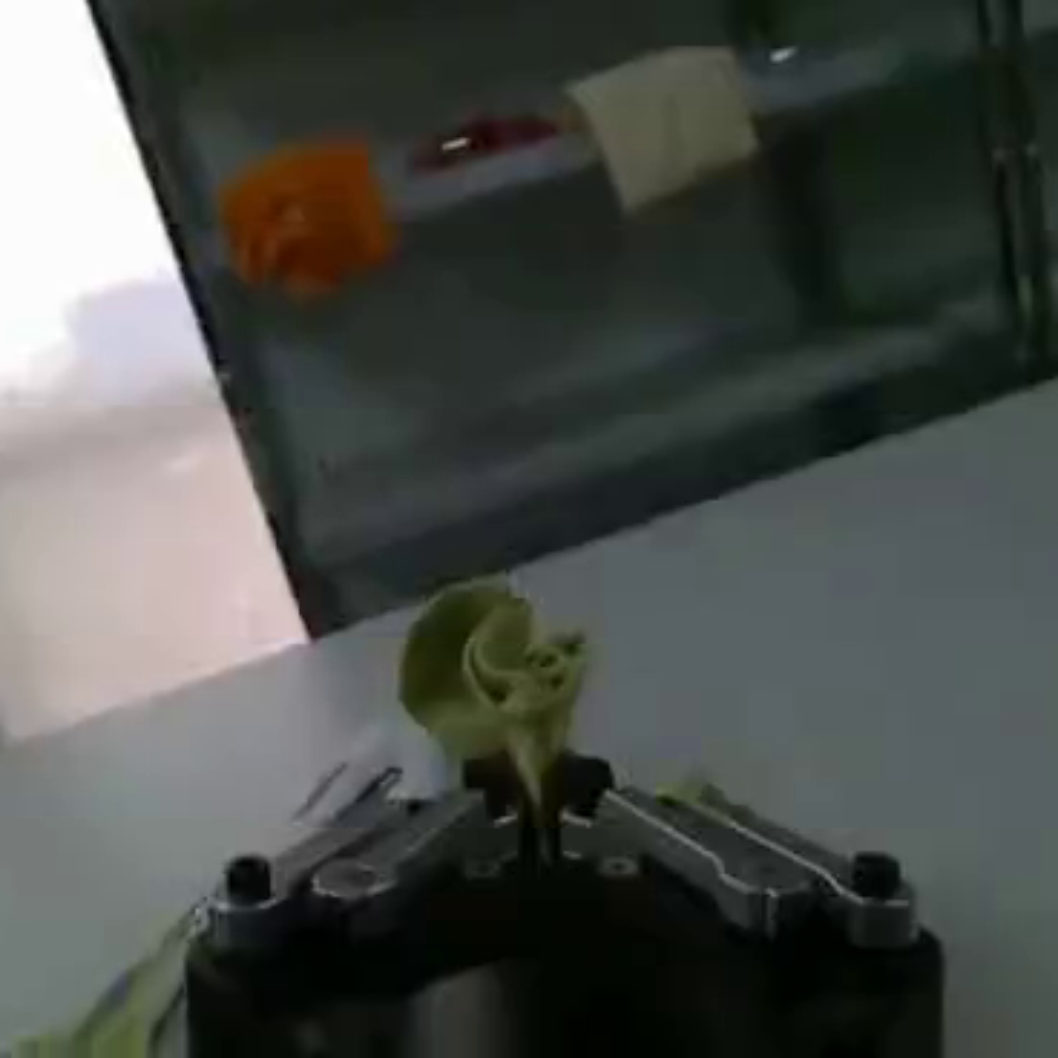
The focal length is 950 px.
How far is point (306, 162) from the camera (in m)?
1.06
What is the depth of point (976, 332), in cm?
124.3
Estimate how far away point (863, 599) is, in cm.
45.7
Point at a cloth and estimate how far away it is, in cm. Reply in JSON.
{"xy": [665, 107], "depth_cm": 112.8}
